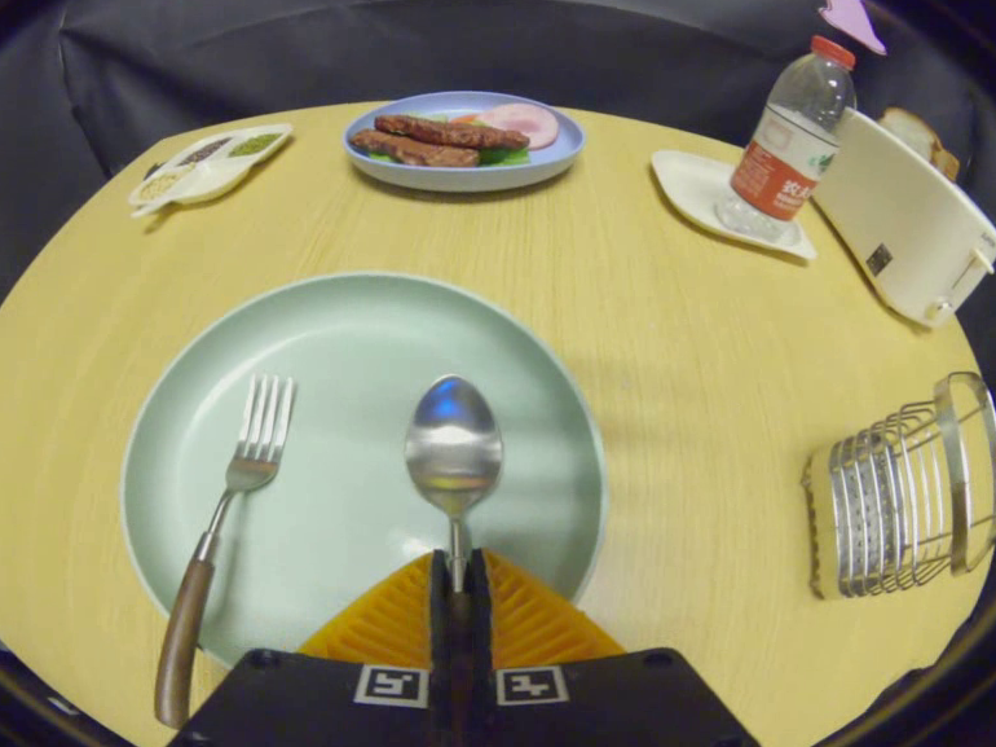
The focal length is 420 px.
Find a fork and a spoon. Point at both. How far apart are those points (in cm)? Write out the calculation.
Fork: pixel (252, 468), depth ≈ 16.7 cm
Spoon: pixel (454, 442), depth ≈ 16.5 cm
Gap across the image ≈ 9.3 cm
Depth gap = 16.7 − 16.5 = 0.2 cm
Distance = √(gap across the image² + depth gap²) = √(9.3² + 0.2²) = 9.3 cm
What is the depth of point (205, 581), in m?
0.12
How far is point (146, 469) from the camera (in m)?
0.15
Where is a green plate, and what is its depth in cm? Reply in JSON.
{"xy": [368, 332], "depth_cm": 20.6}
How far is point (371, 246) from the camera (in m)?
0.26
